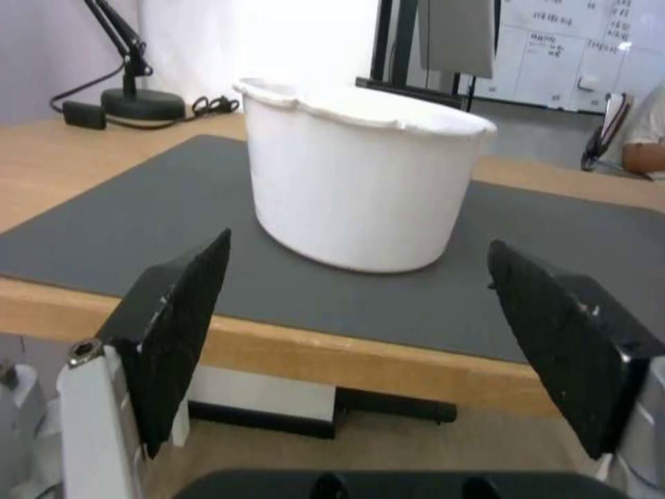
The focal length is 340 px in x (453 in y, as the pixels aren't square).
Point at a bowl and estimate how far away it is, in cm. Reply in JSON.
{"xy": [361, 187], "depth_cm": 24.1}
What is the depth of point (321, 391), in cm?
110.0
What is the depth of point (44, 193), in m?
0.323
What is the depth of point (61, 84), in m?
0.774
